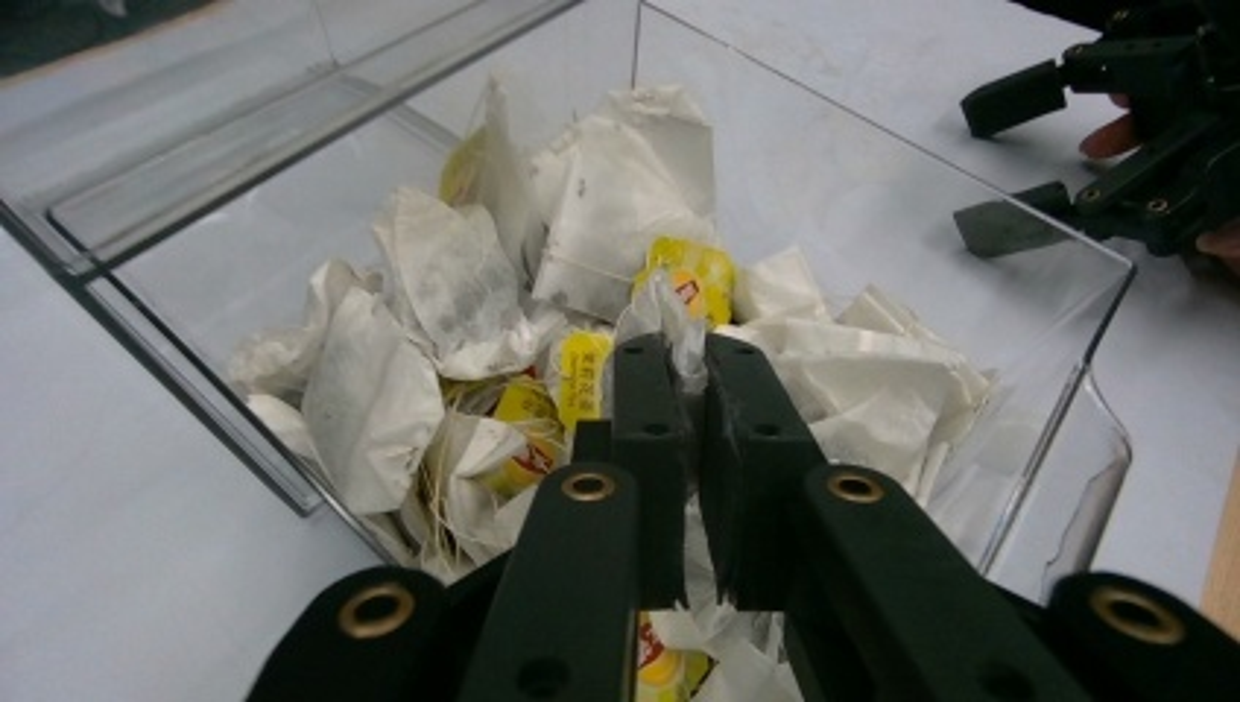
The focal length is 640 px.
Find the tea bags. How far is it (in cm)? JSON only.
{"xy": [484, 293], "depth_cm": 16.2}
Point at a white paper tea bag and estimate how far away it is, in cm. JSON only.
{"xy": [665, 314], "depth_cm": 12.2}
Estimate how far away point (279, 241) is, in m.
0.247
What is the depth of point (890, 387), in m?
0.144
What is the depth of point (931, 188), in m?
0.289
